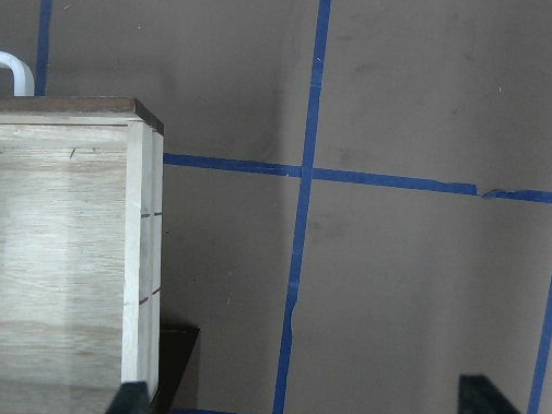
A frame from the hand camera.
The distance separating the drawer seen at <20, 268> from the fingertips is 25.8 centimetres.
